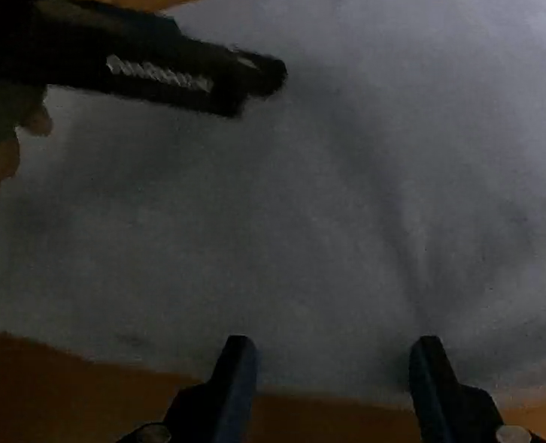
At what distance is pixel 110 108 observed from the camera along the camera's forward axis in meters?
0.202

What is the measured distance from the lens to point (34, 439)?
0.148m

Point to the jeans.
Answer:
(399, 178)

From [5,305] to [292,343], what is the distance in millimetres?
131

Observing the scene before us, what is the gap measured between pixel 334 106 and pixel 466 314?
0.304 ft

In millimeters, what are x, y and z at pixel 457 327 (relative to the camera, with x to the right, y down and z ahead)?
(58, 34, 135)

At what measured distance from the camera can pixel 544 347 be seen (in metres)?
0.125

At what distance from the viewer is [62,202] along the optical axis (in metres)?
0.192

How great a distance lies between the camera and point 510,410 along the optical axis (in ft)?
0.397

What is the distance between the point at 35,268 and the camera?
0.597 ft

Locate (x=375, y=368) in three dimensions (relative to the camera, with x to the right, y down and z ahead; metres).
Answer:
(0.032, 0.046, 0.137)

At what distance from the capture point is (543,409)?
0.386ft

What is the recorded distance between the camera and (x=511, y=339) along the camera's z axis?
0.129m
